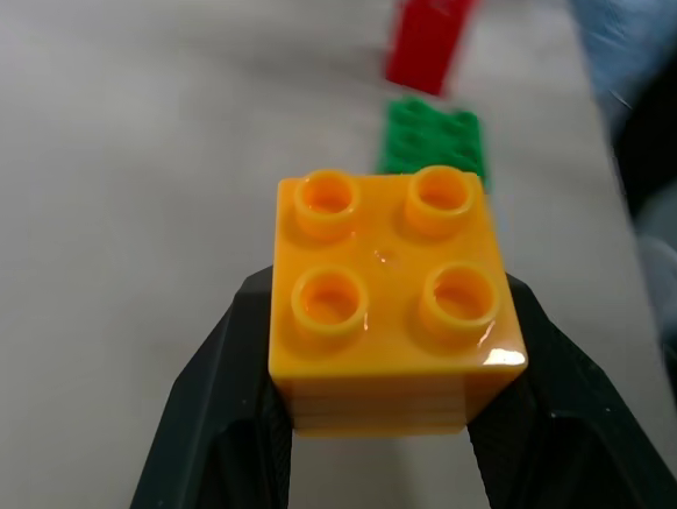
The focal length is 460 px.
How far back from the lens is the yellow-orange cube located at (392,301) (inches)? Answer in a sentence. The camera is 2.6 inches from the yellow-orange cube located at (392,301).
If I'm looking through this camera, how far away is the surface at (404,106) (inches)? Tell me briefly. Estimated at 6.2 inches.
If I'm looking through this camera, how far away is the surface at (542,353) (inches)? Answer in a sentence. The depth is 2.6 inches.
